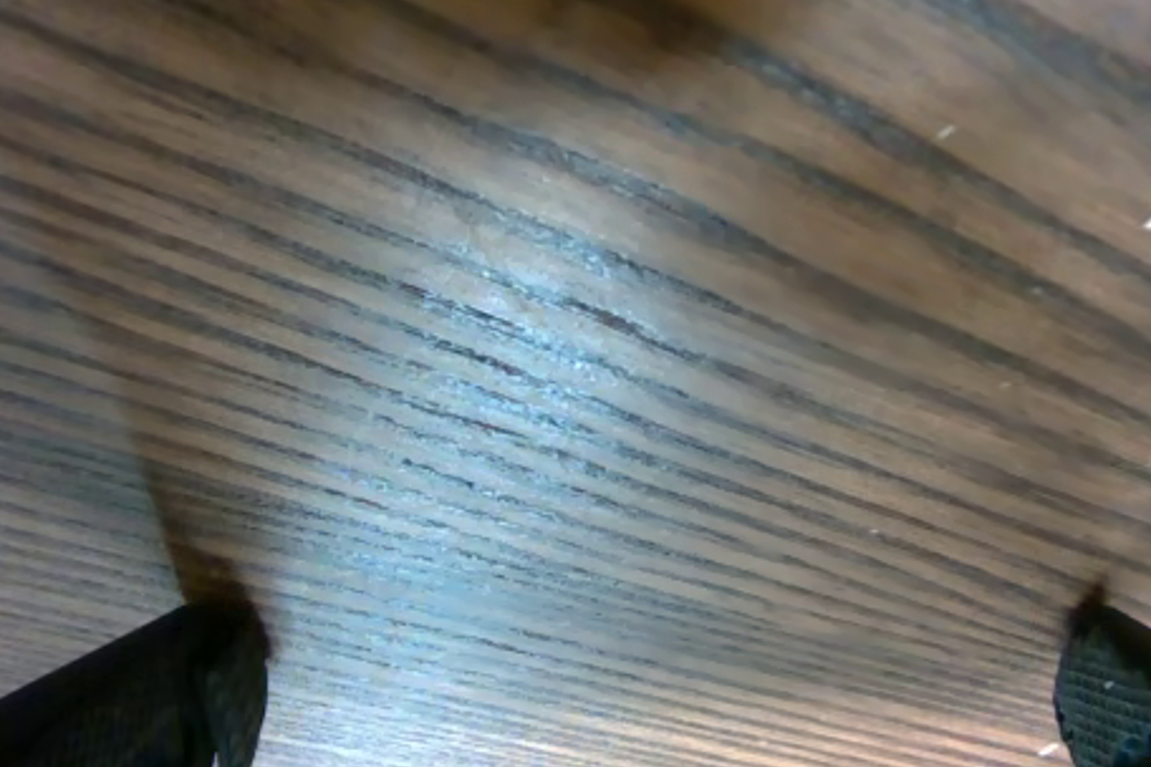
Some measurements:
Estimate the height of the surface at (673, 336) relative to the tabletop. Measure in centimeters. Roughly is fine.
0
